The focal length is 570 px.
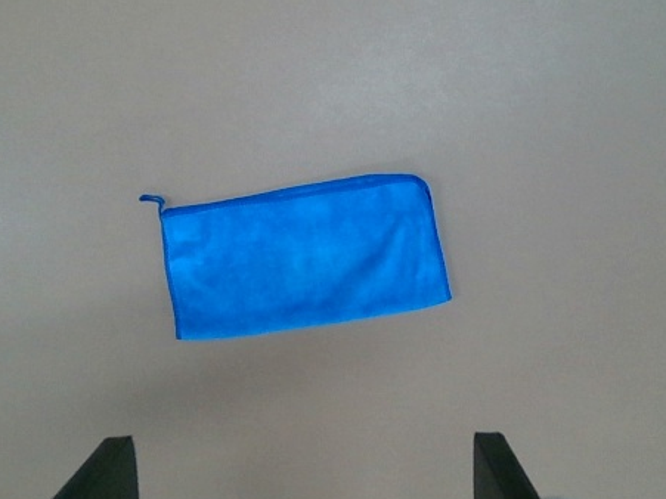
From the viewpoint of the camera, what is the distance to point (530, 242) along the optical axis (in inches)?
23.91

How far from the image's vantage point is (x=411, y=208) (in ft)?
1.97

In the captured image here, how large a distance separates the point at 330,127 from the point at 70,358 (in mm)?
381

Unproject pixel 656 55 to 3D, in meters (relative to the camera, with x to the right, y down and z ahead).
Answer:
(0.335, -0.201, 0.577)

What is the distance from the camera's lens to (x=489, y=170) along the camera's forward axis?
59.8 centimetres

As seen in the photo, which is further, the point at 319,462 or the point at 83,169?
the point at 319,462

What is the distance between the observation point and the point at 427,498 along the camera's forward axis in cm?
65.0

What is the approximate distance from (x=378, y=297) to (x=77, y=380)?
347 millimetres

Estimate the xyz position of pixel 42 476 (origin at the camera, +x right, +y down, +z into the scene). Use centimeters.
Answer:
(-33.1, 25.8, 65.7)

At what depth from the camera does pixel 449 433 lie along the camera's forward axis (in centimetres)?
63.8

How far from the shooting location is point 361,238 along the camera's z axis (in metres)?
0.61

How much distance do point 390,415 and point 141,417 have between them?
0.28m

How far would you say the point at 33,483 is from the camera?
0.66m

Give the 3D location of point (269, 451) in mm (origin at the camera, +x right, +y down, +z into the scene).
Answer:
(-71, 226, 646)

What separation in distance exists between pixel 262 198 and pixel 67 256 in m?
0.22

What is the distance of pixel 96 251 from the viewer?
619mm

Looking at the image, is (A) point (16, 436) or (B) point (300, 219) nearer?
(B) point (300, 219)

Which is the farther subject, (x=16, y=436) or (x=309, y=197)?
(x=16, y=436)

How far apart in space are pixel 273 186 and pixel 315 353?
0.613 feet

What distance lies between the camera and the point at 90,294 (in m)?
0.63

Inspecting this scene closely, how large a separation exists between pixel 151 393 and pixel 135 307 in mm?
98
